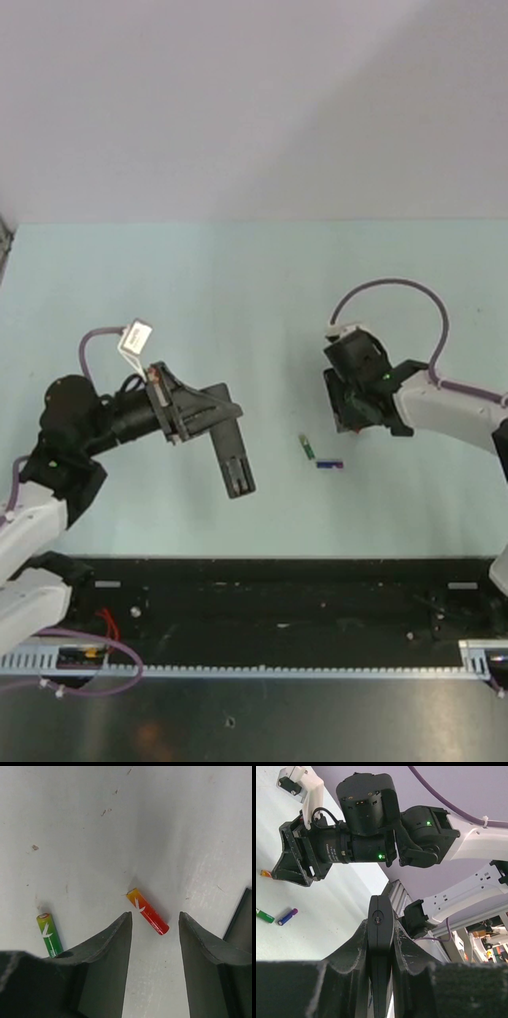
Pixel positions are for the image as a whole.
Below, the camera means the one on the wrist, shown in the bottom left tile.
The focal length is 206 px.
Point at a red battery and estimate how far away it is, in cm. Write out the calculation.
Position in the image: (147, 911)
Endpoints: (130, 890), (165, 933)
Apparent span = sqrt((165 - 130)^2 + (933 - 890)^2) = 55 px
Actual span: about 4.3 cm
Depth = focal length * actual span / apparent span = 206 * 4.3 / 55 = 16.1 cm
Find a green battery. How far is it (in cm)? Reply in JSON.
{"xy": [49, 934], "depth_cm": 16.1}
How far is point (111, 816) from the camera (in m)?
0.142
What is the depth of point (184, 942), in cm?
12.0
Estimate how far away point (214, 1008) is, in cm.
6.7
